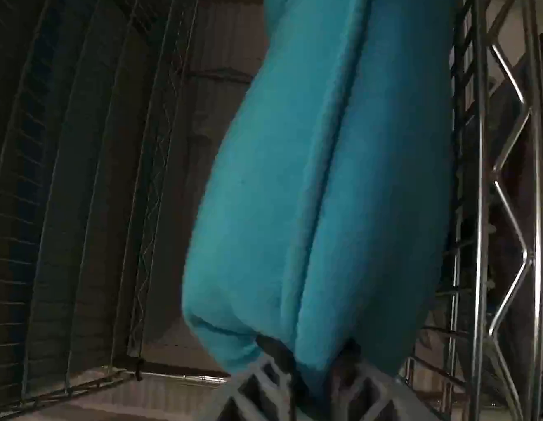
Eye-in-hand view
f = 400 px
Let me know the depth of the spot at column 119, row 123. In mm, please. Just the number.
556
distance camera the spot at column 327, row 344
In mm, please. Just the number.
106
What's the camera depth reading for the spot at column 58, row 65? In mm, please. Just the number.
425
Give me the range from the camera to the spot at column 345, row 281. In mm, please. Just the number.
107
Work out how far the spot at column 115, row 304 is from the camera's viewpoint. In mm, please. Just the number.
563
The spot at column 148, row 334 or the spot at column 316, row 1, farther from camera?
spot at column 148, row 334
